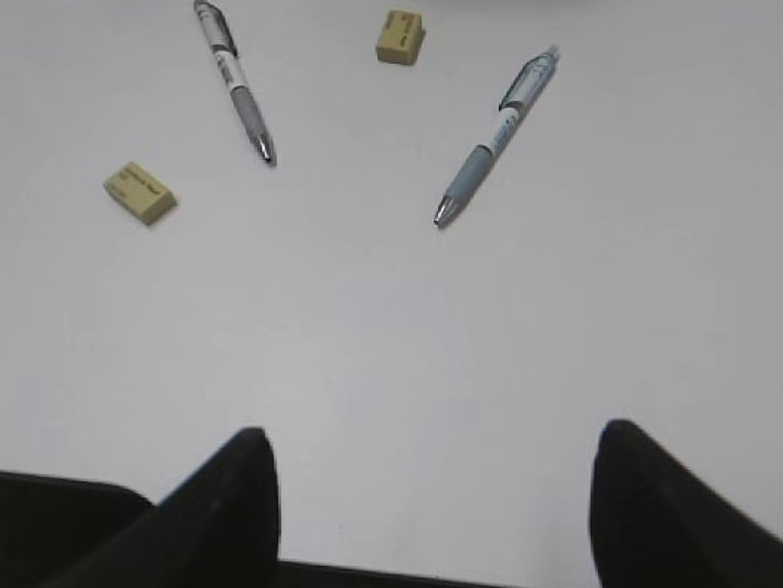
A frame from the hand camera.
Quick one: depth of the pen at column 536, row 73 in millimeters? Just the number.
426

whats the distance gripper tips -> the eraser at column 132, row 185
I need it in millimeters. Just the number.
330

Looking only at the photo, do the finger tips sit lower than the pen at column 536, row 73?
yes

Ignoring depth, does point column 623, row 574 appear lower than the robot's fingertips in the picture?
yes

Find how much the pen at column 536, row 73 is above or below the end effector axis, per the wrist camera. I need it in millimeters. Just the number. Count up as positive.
32

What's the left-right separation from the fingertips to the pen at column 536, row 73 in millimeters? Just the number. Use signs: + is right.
64

